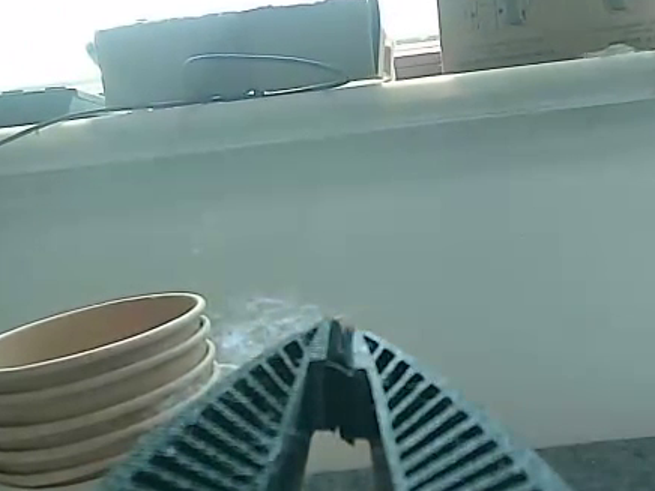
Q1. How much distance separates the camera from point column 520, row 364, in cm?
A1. 47.7 cm

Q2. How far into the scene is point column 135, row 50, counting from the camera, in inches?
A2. 18.1 in

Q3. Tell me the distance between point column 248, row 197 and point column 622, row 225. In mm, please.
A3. 261 mm

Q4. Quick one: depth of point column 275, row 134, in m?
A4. 0.455 m

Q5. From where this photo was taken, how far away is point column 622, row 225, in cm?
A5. 45.4 cm

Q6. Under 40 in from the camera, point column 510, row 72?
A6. yes

